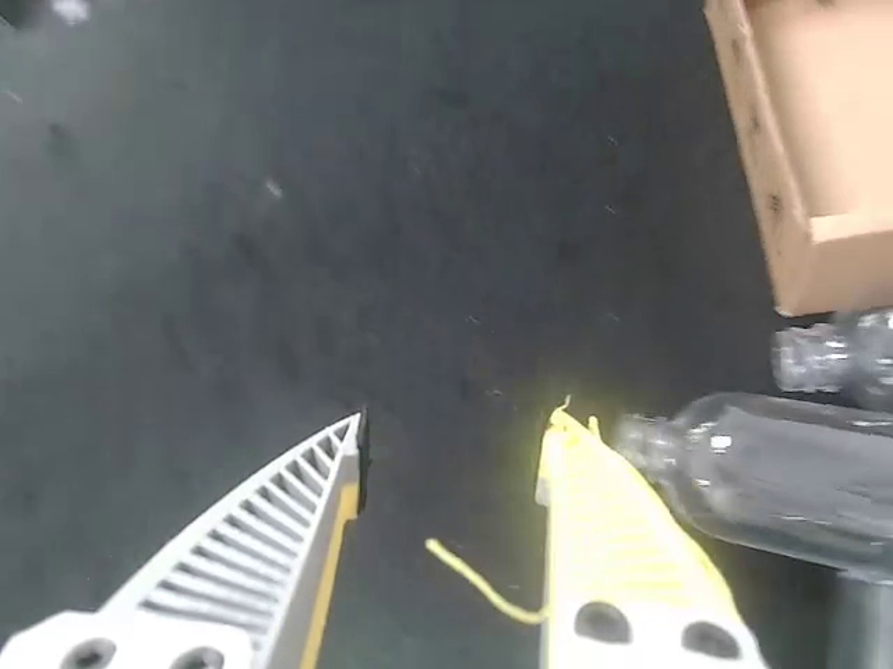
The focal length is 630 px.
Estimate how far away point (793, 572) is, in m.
0.188
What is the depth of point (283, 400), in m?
0.271
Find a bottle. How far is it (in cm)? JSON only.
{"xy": [786, 477], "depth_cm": 16.4}
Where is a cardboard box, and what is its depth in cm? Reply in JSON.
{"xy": [804, 63], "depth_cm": 25.4}
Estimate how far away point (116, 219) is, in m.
0.360
